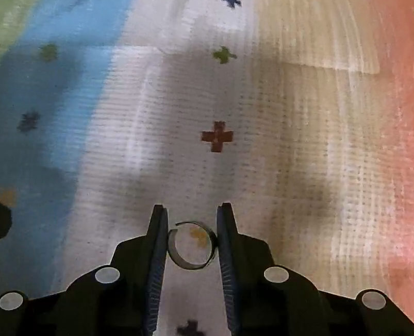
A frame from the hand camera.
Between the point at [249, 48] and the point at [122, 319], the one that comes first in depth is the point at [122, 319].
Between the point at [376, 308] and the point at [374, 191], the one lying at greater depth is the point at [374, 191].
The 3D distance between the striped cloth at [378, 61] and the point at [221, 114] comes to 13 centimeters.
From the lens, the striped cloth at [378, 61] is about 20 centimeters away.
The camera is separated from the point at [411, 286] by 16 centimeters.
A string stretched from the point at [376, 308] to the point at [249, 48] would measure 19 centimeters.
